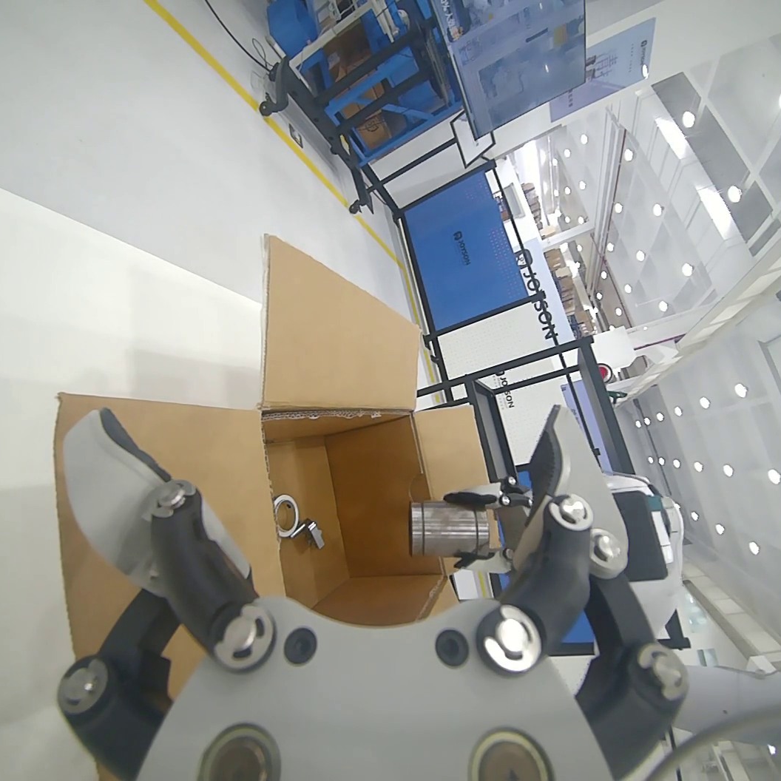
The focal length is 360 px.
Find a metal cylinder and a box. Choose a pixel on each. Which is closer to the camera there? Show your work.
Metal cylinder: at (441, 529), depth: about 31.3 cm
Box: at (375, 456), depth: about 52.8 cm
Comparison: 31.3 < 52.8
Closer to the camera: metal cylinder
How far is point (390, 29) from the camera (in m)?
2.286
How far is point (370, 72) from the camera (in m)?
2.123
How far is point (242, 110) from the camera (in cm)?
172.3
